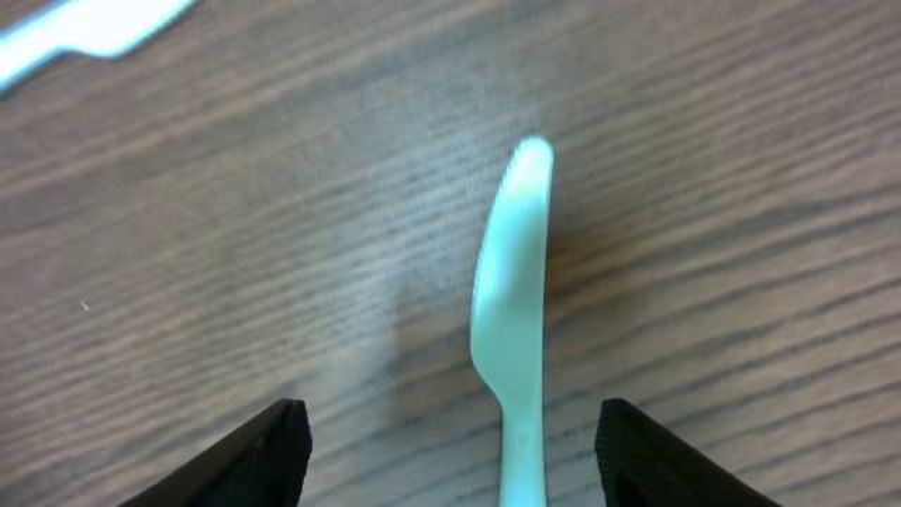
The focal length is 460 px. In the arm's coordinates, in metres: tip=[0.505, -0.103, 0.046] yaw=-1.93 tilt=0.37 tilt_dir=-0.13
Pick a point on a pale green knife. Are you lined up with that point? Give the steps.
Pale green knife: pixel (508, 290)
Going straight down, the gripper lands at: (460, 351)
Error right in the image ≈ 0.015 m
Error up in the image ≈ 0.020 m
Image right, in the arm's axes = (cos(yaw), sin(yaw)) = (cos(-1.93), sin(-1.93)) = (-0.352, -0.936)
Image up, in the arm's axes = (-sin(yaw), cos(yaw)) = (0.936, -0.352)
Move = error right × image right + error up × image up = 0.015 × (-0.352, -0.936) + 0.020 × (0.936, -0.352) = (0.013, -0.021) m
New position = tip + move = (0.505, -0.103) + (0.013, -0.021) = (0.518, -0.124) m
Distance to move = √(0.013² + (-0.021)²) = 0.025 m
Lined up (within 0.02 m)? 0.025 ≥ 0.02, so no
